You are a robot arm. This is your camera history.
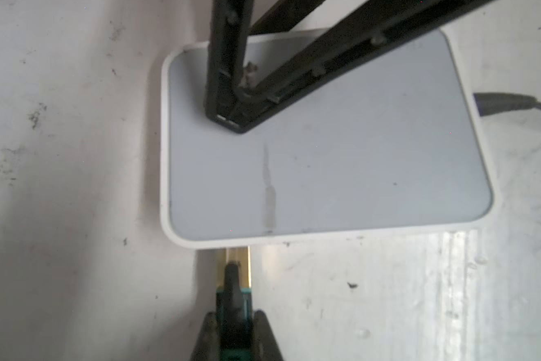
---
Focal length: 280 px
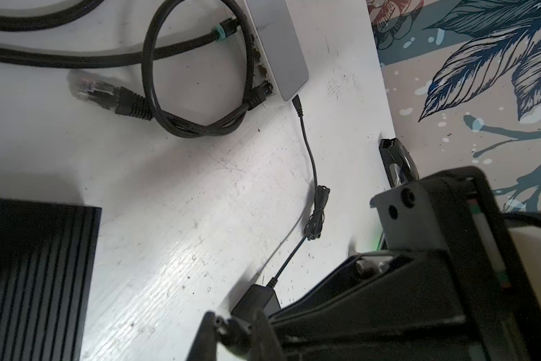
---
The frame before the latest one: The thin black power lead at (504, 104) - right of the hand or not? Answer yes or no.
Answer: Yes
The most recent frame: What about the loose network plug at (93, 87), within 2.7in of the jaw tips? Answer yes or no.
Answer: No
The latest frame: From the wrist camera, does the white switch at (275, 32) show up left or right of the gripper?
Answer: Right
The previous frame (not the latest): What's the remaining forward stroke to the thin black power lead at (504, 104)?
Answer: ~1.7in
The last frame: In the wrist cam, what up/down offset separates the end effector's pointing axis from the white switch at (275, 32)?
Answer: 3.0in up
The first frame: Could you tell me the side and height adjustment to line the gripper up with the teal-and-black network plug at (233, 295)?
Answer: 0.0in to the right, 0.5in up
